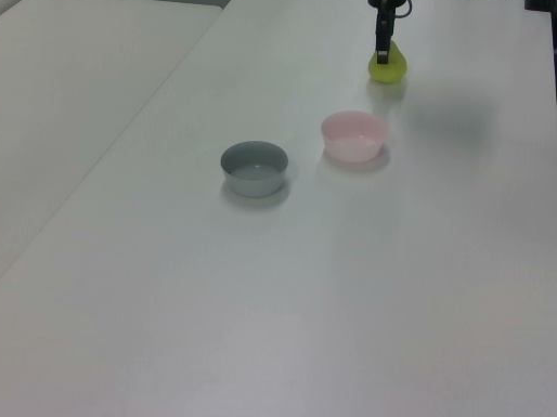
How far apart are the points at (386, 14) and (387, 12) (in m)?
0.005
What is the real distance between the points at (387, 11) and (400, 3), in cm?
2.8
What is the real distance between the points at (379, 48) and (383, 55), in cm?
3.1
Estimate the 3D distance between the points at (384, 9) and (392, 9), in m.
0.016
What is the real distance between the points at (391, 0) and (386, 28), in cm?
5.4
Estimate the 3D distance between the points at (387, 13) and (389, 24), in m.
0.029
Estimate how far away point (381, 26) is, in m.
1.270
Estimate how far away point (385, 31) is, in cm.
127.3
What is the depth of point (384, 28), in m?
1.271
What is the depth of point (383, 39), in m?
1.283
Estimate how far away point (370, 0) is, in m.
1.291
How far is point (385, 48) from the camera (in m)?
1.293
